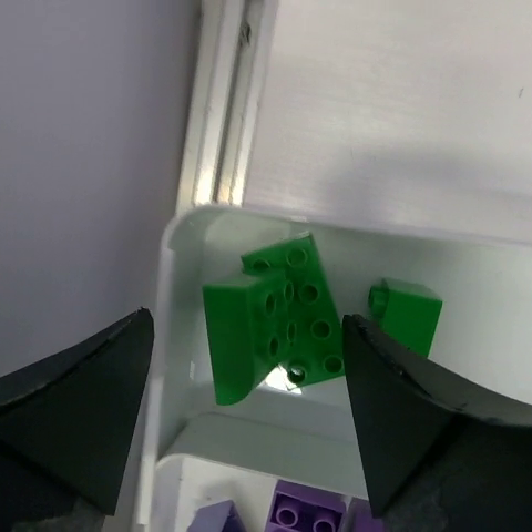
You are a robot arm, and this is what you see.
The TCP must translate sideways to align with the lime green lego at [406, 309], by 2 inches to the right.
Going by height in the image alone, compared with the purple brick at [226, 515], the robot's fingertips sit higher.
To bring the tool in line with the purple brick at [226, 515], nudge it left.
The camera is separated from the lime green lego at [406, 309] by 6 inches.
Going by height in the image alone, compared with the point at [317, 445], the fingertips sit higher.
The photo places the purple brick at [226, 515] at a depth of 8 inches.
